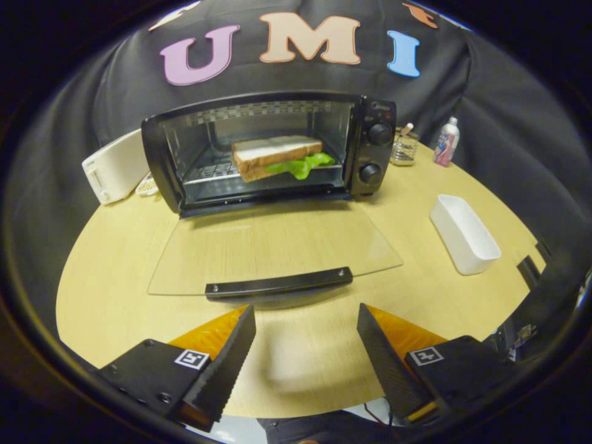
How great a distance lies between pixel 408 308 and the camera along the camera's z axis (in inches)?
7.04

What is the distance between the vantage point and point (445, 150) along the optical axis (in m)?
0.455

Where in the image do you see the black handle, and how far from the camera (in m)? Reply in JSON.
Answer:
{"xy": [279, 283], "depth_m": 0.172}

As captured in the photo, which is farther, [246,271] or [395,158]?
[395,158]

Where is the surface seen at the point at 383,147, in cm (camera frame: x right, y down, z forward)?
(12.0, -12.2, 24.7)

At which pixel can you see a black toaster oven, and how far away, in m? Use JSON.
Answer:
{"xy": [369, 145], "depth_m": 0.244}

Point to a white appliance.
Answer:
(113, 166)

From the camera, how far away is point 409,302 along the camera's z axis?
0.185m

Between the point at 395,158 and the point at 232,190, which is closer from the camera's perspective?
the point at 232,190

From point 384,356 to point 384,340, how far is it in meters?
0.012

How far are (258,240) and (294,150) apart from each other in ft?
0.458

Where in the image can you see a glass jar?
(404, 147)

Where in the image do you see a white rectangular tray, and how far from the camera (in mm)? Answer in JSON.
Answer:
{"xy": [463, 233], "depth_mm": 200}

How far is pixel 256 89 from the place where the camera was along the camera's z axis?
20.78 inches

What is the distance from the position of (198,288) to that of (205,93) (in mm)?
687

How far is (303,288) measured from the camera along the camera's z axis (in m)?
0.176

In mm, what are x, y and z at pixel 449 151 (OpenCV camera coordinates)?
(461, -257, 449)

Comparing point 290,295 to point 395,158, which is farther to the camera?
point 395,158

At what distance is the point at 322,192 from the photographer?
0.978 feet

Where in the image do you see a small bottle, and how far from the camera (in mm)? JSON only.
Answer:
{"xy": [446, 142], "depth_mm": 438}

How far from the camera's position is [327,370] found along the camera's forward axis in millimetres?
135

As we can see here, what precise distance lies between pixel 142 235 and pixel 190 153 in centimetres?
17.4

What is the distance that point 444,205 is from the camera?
0.246 metres
